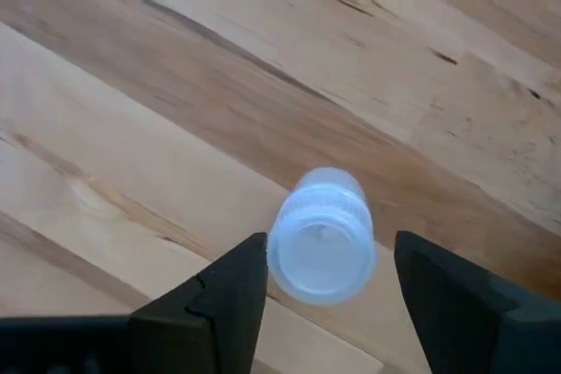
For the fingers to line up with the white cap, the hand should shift 0.5 centimetres left.
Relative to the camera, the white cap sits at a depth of 9.5 centimetres.
